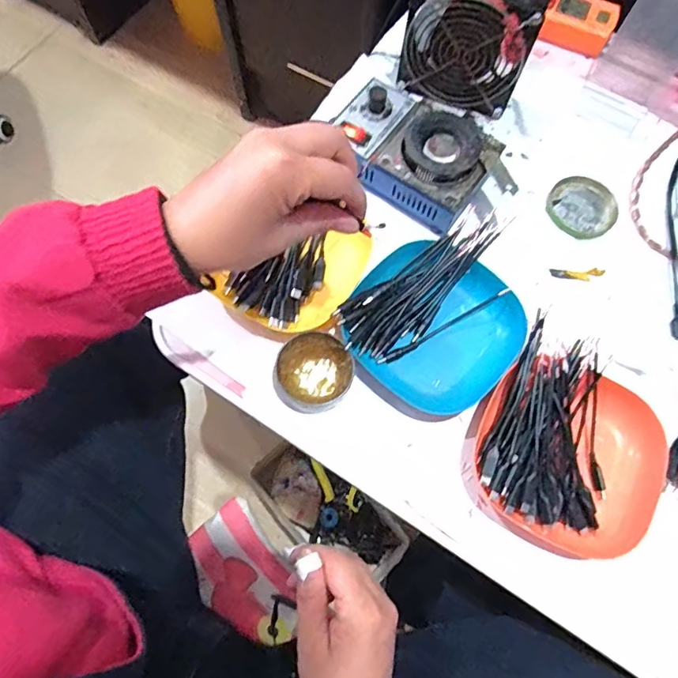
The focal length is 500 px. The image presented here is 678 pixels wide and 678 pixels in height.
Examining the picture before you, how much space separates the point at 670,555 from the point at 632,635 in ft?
0.225

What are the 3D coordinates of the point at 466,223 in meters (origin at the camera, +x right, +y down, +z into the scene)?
(0.113, -0.103, 0.443)

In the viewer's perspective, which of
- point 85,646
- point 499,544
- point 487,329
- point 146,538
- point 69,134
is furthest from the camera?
point 69,134

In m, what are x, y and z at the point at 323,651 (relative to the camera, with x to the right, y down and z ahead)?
(-0.010, 0.206, 0.329)

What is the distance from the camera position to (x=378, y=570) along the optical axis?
2.704 feet

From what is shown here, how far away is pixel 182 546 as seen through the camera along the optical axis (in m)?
0.548

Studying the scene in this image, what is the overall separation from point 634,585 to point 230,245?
391mm

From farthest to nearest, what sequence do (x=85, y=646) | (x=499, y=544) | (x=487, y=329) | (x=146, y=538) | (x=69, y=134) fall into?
(x=69, y=134)
(x=146, y=538)
(x=487, y=329)
(x=499, y=544)
(x=85, y=646)

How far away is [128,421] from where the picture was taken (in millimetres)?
504

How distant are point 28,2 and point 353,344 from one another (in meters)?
1.528

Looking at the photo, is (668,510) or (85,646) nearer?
(85,646)

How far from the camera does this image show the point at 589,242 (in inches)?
19.07

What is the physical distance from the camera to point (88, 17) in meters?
1.225

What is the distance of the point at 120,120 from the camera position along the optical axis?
1322 mm

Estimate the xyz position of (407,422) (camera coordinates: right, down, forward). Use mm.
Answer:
(57, 69, 415)

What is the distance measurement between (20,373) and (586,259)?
471 mm

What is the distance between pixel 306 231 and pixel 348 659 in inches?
10.83

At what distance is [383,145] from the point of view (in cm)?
46.7

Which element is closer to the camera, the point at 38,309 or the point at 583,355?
the point at 38,309

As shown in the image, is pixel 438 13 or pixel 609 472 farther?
pixel 438 13

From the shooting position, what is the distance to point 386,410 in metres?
0.417

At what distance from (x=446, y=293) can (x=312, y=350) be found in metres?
0.130

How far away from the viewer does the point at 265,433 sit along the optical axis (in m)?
0.934
